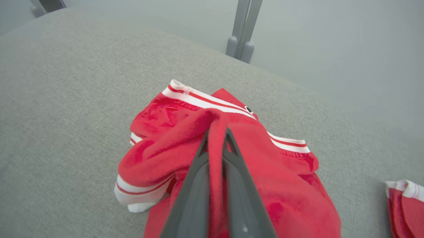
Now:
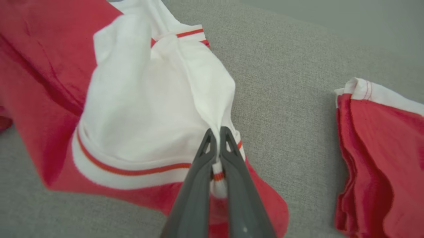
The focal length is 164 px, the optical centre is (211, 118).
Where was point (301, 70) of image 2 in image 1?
[358, 158]
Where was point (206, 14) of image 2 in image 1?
[281, 99]
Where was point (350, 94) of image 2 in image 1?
[401, 191]
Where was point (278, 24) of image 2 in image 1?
[335, 113]
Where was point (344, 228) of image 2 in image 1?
out of view
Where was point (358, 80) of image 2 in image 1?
[408, 182]
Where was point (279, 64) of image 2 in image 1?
[341, 151]
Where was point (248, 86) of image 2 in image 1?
[320, 169]
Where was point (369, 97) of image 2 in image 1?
[416, 196]
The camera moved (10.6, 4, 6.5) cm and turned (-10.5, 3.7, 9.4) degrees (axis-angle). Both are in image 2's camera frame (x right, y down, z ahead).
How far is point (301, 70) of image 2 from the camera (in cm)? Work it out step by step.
Same point in image 1: (358, 158)
Lens distortion: too large to triangulate
Estimated depth ≈ 20.7 cm
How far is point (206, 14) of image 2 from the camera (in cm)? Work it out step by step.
Same point in image 1: (281, 99)
Lens distortion: small
With the camera's turn undone = (281, 99) rotated by (10.5, -3.7, -9.4) degrees = (265, 58)
Shift in x = 265 − 206 = 59 px
Pixels from centre = 265 − 211 = 54 px
Depth = (focal length × move right − pixels from centre × move ahead) ÷ shift = (164 × 10.6 − 54 × 6.5) ÷ 59 = (1738.4 − 351) ÷ 59 = 1387.4 ÷ 59 = 23.5 cm
